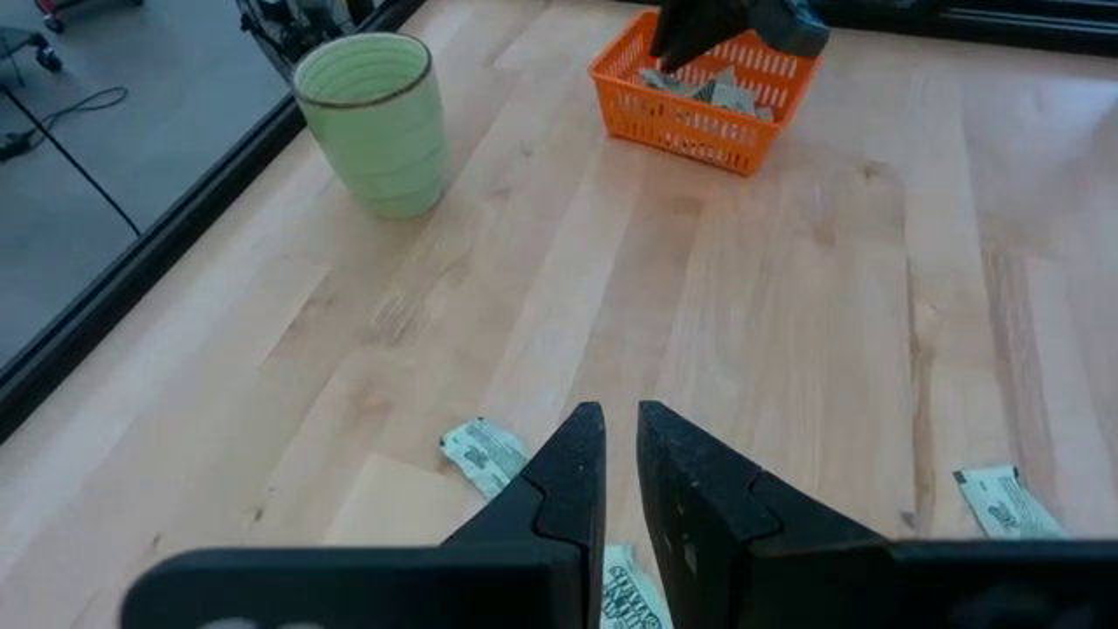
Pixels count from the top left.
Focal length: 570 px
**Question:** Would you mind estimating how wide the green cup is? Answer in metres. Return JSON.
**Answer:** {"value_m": 0.076}

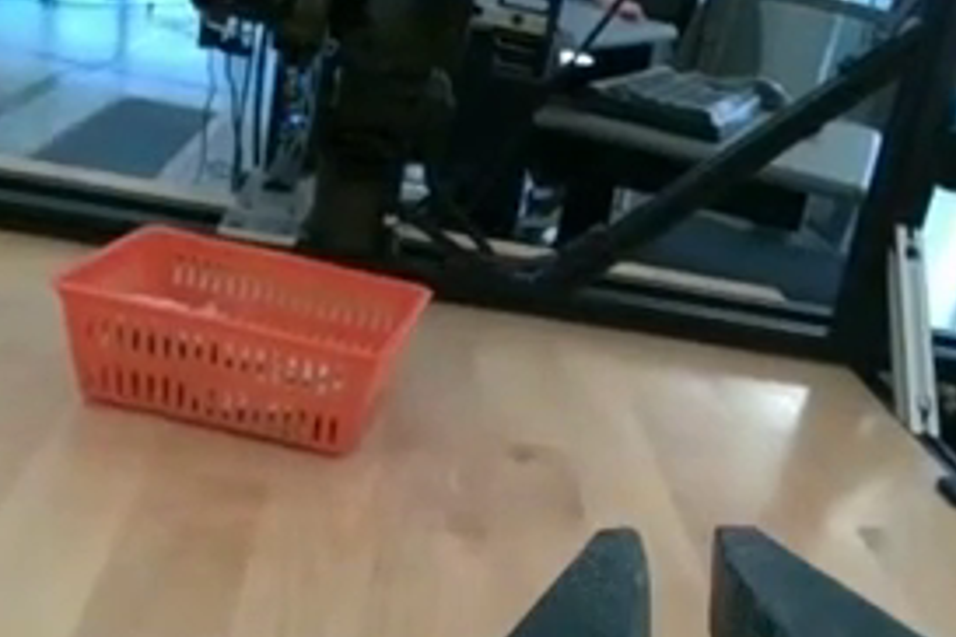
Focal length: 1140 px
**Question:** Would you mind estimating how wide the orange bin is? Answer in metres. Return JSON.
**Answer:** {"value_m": 0.144}

